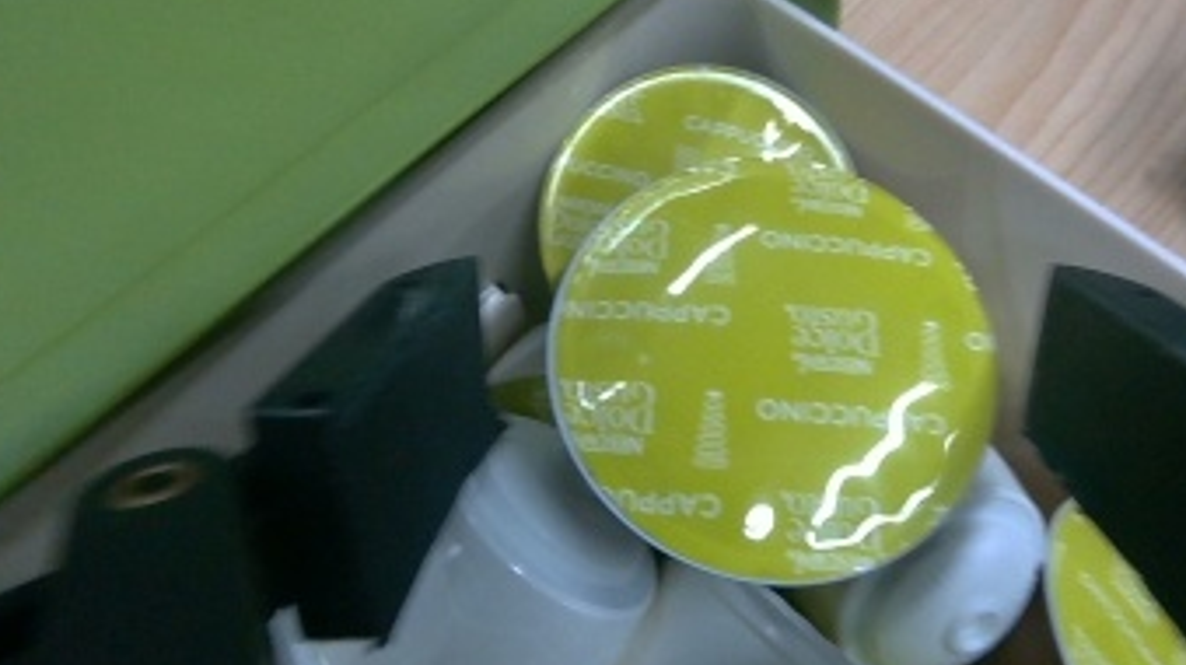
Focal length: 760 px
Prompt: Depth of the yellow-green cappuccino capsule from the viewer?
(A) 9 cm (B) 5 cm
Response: A

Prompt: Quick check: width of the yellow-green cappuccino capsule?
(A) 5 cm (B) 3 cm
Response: A

